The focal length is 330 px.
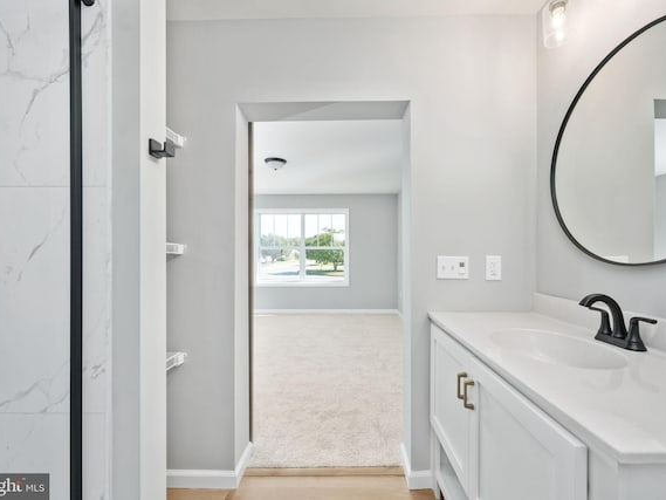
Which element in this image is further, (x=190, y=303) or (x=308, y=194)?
(x=308, y=194)

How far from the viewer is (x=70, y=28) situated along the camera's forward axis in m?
0.94

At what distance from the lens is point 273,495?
5.66ft

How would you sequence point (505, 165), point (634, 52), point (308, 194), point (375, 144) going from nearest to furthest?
point (634, 52) → point (505, 165) → point (375, 144) → point (308, 194)

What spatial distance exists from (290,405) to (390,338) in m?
2.57

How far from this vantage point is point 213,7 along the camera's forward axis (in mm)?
1784

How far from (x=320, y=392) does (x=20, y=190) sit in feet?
8.51

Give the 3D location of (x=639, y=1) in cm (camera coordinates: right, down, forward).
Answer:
(112, -90, 118)

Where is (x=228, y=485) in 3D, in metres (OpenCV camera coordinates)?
(-0.55, 1.26, 1.80)

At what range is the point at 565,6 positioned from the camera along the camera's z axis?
1455mm

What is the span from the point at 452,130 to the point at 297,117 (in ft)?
2.98

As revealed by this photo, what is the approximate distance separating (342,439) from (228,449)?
75 cm

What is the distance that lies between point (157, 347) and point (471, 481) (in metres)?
1.15

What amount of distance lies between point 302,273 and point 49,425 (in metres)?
6.37

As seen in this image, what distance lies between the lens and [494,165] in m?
1.79

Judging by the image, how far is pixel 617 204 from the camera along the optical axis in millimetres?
1252

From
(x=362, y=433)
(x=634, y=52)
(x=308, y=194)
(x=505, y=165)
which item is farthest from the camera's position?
(x=308, y=194)

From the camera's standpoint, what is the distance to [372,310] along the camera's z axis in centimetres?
717

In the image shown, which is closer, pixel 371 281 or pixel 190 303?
pixel 190 303

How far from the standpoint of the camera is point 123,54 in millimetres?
981

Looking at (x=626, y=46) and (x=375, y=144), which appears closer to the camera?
(x=626, y=46)

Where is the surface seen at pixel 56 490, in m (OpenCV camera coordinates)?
(-0.78, 0.68, 0.96)

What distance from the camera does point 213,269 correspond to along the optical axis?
6.06 ft
